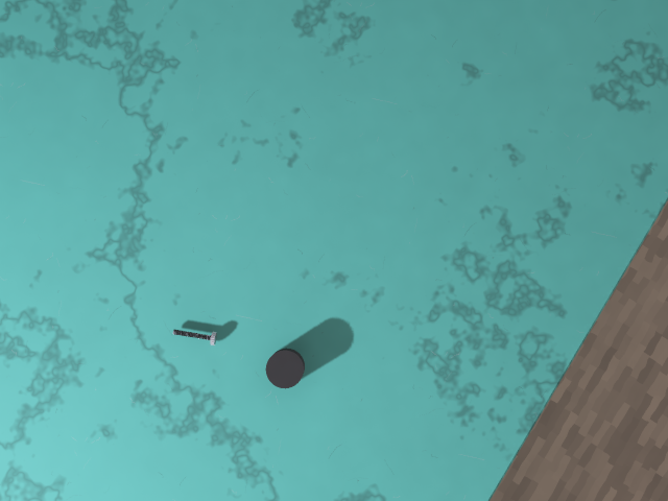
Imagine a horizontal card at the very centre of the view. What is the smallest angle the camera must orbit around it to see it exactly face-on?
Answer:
approx. 4 deg
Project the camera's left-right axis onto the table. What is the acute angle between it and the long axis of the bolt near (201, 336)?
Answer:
approx. 9 deg
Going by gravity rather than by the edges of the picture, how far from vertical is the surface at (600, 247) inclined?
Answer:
approx. 90 deg
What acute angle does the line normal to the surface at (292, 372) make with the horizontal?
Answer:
approx. 90 deg
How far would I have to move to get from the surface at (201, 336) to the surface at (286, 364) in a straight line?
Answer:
approx. 81 mm
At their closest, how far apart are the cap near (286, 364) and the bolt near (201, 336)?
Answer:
approx. 50 mm
